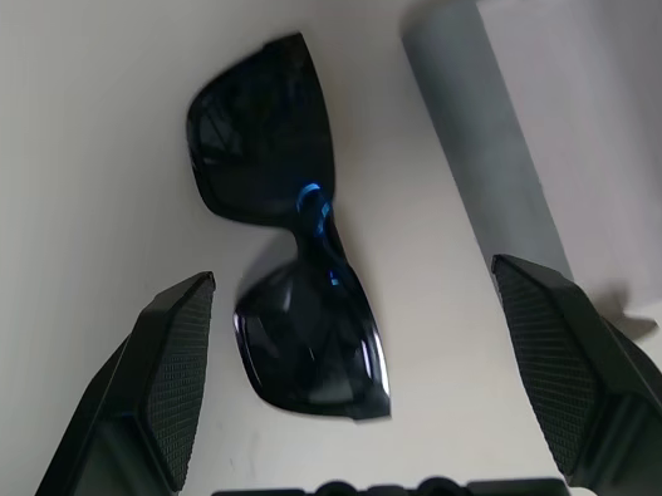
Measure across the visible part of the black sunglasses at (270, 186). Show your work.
Actual size ≈ 13.5 cm
Opposite edges: (241, 60), (324, 416)
Apparent size = √((324 - 241)² + (416 - 60)²) = 366 px
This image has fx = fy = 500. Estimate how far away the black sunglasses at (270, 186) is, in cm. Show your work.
Depth = focal length · actual size / apparent size = 500 · 13.5 / 366 = 18.4 cm
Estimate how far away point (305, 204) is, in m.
0.176
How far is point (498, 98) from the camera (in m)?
0.184
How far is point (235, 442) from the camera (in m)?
0.192
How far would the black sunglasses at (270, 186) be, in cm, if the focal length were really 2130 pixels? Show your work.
Depth = focal length · actual size / apparent size = 2130 · 13.5 / 366 = 78.6 cm
